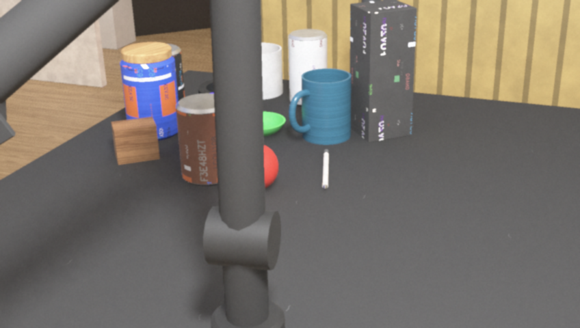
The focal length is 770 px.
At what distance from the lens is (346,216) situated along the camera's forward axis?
0.945 m

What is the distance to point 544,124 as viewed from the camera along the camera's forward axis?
1213mm

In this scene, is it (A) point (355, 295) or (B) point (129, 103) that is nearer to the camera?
(A) point (355, 295)

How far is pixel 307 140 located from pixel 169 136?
0.708 ft

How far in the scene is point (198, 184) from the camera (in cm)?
103.2

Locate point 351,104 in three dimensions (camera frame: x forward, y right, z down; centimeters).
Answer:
(119.9, 9.7, -9.3)

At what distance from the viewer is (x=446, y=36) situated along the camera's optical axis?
156.3 cm

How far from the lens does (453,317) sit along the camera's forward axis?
749 mm

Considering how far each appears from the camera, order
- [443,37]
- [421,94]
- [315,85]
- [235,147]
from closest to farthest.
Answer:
[235,147] < [315,85] < [421,94] < [443,37]

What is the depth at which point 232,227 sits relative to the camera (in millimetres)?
646

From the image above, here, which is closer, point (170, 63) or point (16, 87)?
point (16, 87)

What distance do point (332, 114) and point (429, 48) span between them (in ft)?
1.729

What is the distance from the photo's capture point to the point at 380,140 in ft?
3.837

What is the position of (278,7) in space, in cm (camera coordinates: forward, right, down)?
(167.6, -2.6, -34.4)

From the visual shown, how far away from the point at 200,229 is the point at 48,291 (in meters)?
0.196

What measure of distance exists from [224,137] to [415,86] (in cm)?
106.9

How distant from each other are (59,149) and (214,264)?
0.587 meters

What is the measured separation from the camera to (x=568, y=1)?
1450 millimetres

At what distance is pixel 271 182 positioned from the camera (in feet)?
3.312

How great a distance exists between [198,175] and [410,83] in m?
0.355

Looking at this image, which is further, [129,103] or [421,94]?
[421,94]

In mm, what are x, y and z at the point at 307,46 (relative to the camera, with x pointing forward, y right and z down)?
(1268, 29, -196)

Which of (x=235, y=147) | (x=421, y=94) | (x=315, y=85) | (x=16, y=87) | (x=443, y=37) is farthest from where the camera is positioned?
(x=443, y=37)
